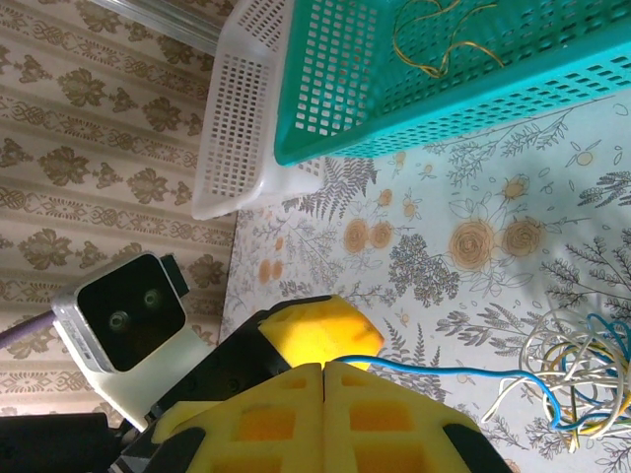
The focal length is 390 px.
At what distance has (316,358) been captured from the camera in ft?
0.56

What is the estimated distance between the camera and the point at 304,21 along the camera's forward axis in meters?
0.41

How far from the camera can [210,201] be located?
24.53 inches

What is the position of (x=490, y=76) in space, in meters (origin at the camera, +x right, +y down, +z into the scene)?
(0.088, -0.082, 0.196)

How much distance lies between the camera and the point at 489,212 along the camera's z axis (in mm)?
301

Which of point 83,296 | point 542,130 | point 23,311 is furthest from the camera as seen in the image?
point 23,311

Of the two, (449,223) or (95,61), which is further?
(95,61)

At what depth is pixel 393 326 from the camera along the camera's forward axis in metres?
0.36

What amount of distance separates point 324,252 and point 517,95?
288 mm

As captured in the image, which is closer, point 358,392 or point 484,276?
point 358,392

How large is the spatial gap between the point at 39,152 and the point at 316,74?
1.635 ft

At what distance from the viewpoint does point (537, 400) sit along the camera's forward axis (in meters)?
0.25

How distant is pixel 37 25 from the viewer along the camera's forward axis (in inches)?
24.57

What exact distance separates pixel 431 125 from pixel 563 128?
89mm

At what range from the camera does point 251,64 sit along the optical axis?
67.6 cm

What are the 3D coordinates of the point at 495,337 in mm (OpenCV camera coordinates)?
(129, 74, 279)

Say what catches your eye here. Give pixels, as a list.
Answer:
- blue cable (434, 371)

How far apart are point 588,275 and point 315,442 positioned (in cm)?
24.6
